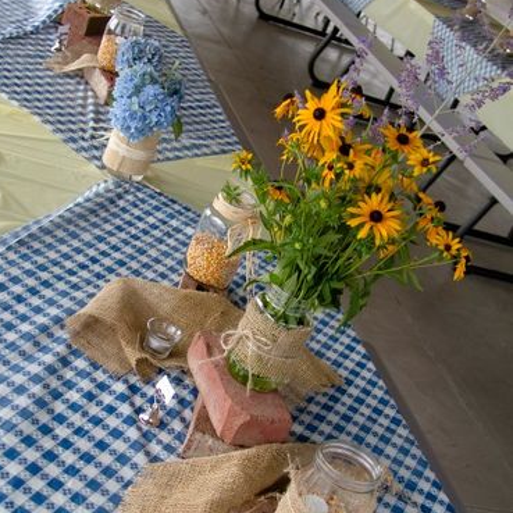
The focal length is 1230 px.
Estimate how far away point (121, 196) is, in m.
1.802
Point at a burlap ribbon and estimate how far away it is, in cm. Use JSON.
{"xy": [189, 508], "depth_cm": 122.7}
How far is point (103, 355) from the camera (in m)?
1.419
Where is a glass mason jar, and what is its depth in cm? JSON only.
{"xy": [328, 508], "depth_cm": 117.8}
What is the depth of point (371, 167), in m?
1.213
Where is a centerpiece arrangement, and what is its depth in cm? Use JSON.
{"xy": [334, 225], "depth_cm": 123.1}
